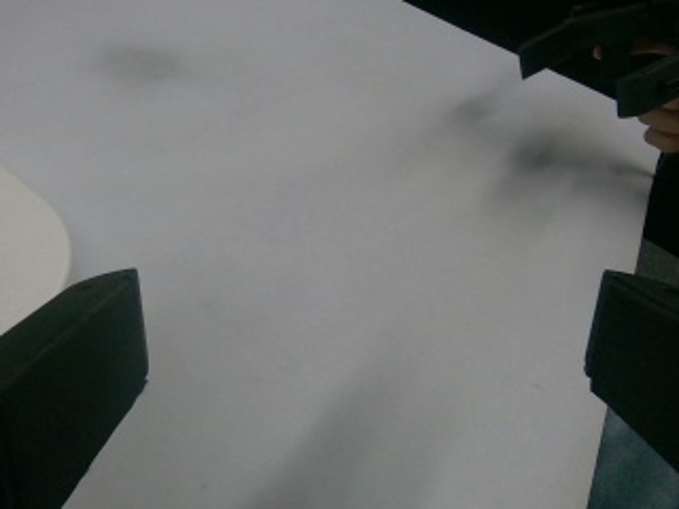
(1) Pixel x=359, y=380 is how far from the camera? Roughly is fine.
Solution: 19 centimeters
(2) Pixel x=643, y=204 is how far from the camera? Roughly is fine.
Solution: 37 centimeters
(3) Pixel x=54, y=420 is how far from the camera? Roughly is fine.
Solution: 6 centimeters
